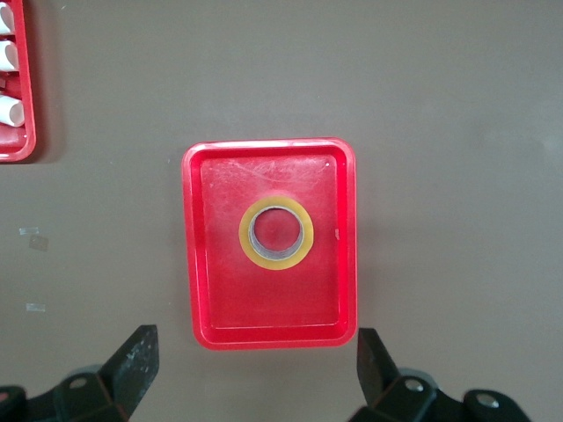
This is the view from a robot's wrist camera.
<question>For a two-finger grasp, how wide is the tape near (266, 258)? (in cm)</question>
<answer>Approx. 11.1 cm.</answer>
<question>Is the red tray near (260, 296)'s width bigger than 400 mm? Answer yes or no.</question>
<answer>No.</answer>
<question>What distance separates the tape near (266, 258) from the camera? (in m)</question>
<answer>Approx. 0.515 m.</answer>
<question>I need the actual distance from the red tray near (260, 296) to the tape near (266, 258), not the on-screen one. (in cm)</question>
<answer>Approx. 9.3 cm.</answer>
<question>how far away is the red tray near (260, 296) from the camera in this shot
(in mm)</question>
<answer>Approx. 572 mm.</answer>
